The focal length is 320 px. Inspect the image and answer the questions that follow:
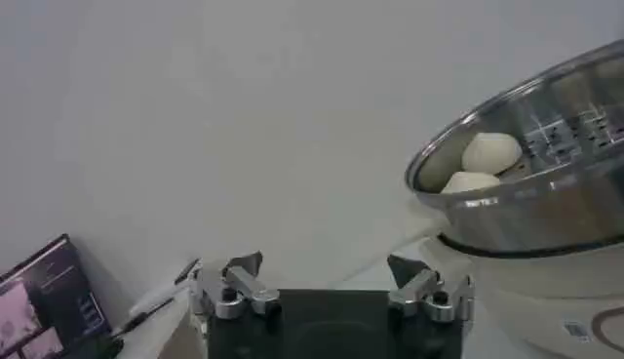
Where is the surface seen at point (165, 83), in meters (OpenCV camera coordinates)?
(-0.194, -0.132, 0.420)

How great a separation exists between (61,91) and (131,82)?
90 millimetres

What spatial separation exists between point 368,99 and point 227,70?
0.622 ft

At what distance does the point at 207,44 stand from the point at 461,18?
1.126 ft

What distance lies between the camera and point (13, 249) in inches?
16.46

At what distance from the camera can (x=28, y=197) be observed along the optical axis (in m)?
0.419

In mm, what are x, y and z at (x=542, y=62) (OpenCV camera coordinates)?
(313, -165, 435)

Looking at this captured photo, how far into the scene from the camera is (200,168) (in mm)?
427

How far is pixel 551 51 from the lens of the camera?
436 mm

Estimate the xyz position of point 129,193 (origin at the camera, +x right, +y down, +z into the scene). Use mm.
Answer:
(-244, 13, 425)

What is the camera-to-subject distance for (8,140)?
1.362 feet

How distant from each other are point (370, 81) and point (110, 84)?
341 mm

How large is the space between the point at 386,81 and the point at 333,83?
0.071m

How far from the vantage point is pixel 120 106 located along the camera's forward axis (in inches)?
16.54

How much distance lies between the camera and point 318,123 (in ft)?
1.413

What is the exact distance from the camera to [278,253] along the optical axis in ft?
1.426

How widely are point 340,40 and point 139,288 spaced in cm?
42.4

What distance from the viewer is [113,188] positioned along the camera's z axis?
424mm
